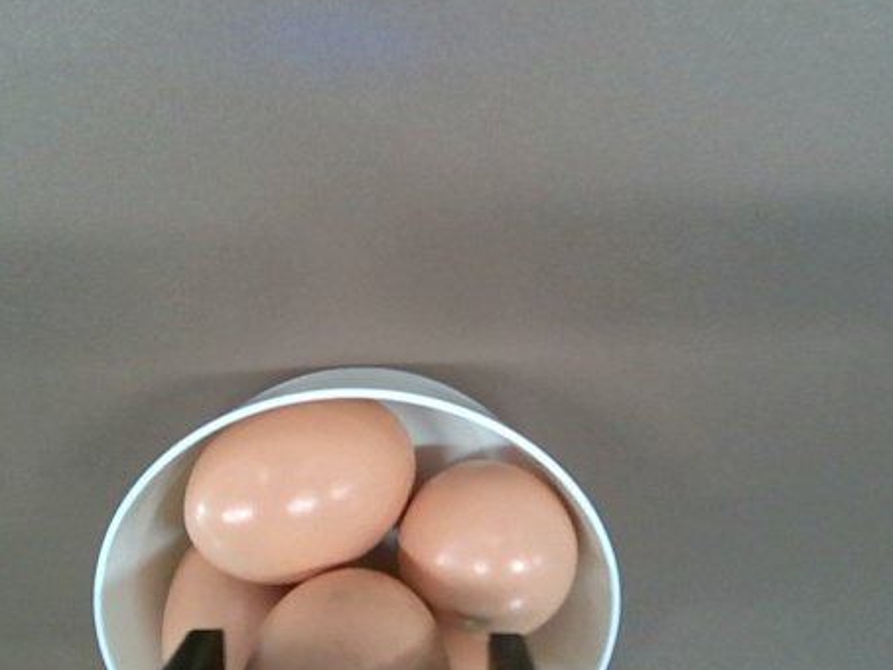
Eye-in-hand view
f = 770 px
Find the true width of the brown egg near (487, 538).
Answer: Approximately 0.042 m.
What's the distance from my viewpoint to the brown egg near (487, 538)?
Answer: Approximately 0.176 m.
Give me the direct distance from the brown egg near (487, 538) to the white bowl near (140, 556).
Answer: Approximately 0.084 m.
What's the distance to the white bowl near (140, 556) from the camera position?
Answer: Approximately 0.185 m.
